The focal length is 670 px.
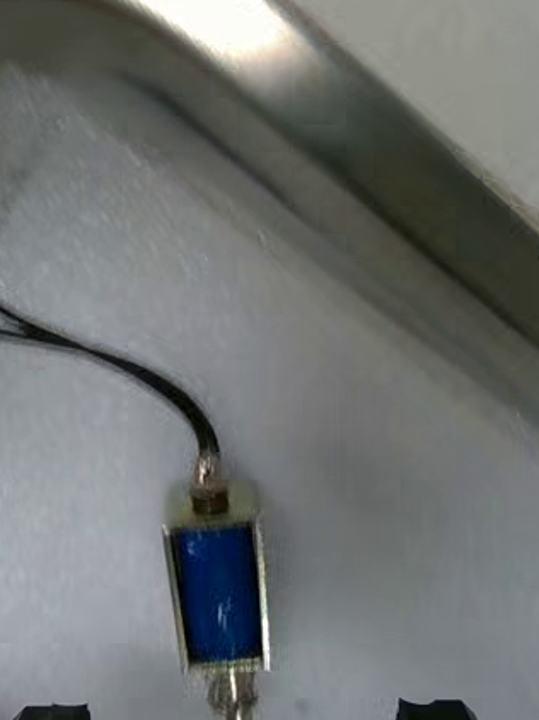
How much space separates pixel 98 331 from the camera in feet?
0.363

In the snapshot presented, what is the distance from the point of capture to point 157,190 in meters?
0.106

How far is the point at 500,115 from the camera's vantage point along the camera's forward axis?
11.0cm

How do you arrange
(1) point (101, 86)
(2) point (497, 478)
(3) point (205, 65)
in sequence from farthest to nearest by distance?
(2) point (497, 478) → (1) point (101, 86) → (3) point (205, 65)

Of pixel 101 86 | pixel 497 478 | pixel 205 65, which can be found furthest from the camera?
pixel 497 478

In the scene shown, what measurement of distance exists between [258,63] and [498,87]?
0.050 m

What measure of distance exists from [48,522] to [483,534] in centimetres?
8.0

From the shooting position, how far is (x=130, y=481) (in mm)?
117

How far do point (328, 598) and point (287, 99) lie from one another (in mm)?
88

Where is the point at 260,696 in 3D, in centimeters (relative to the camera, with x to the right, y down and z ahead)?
(-0.2, 6.7, 12.8)

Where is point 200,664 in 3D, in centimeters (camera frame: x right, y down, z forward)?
(-1.2, 5.1, 10.9)

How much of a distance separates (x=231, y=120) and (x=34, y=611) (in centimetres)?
9.3

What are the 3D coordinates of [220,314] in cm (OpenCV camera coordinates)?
(-0.8, -0.7, 11.1)

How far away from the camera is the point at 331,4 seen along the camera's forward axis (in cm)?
10.6

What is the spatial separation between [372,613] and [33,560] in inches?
2.54

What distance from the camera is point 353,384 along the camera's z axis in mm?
116

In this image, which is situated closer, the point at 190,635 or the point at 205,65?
the point at 205,65

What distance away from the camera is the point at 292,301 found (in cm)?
11.2

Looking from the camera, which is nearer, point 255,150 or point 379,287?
point 255,150

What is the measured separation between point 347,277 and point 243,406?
28 mm

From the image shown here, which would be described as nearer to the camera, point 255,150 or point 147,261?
point 255,150

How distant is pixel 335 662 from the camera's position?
0.419 feet

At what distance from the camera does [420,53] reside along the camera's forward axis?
4.24 inches
